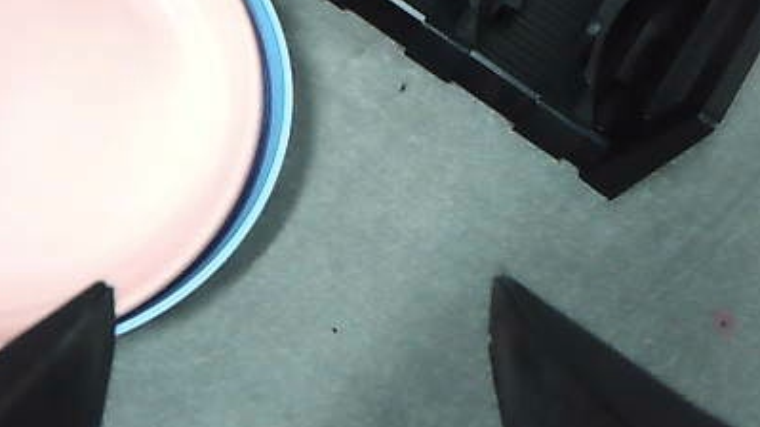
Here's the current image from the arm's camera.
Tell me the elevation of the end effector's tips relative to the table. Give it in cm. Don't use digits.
Twenty centimetres.

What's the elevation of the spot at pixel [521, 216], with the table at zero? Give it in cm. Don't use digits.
Zero centimetres.

